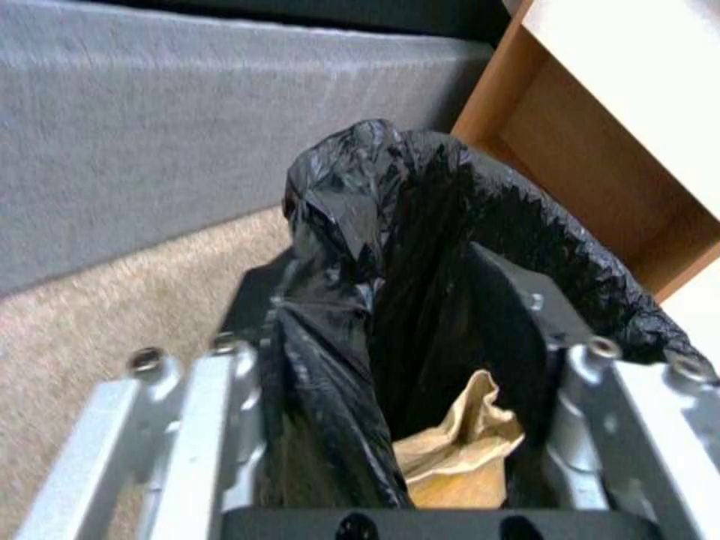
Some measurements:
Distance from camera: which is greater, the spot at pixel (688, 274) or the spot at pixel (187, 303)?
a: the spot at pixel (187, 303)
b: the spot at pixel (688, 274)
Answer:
b
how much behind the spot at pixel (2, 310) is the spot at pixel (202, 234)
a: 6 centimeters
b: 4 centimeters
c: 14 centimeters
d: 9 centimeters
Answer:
c
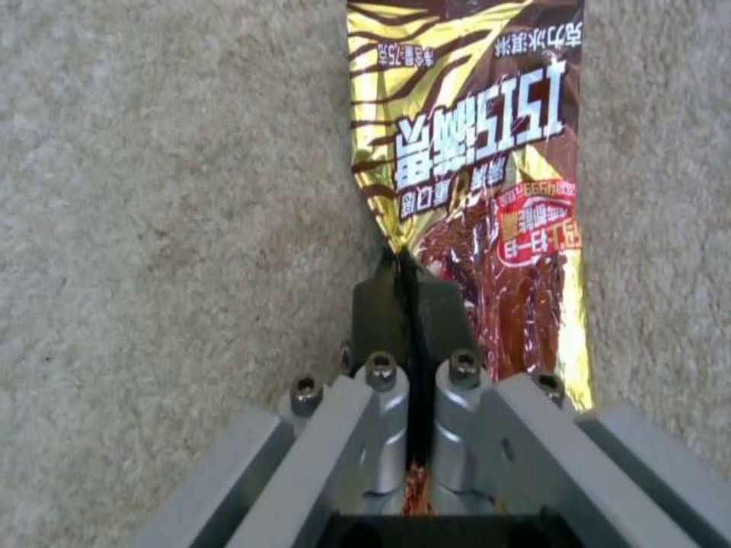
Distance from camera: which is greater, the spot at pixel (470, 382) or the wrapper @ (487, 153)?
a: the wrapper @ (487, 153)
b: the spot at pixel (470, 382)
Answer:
a
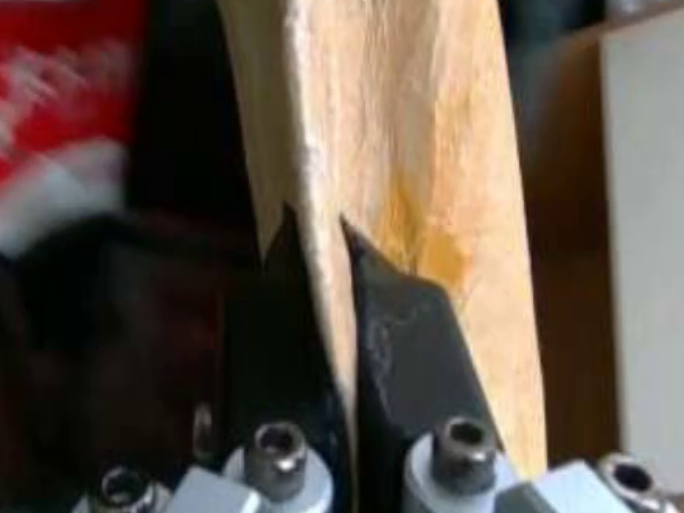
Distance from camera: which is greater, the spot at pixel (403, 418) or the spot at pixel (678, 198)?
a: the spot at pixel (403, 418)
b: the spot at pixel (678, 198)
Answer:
b
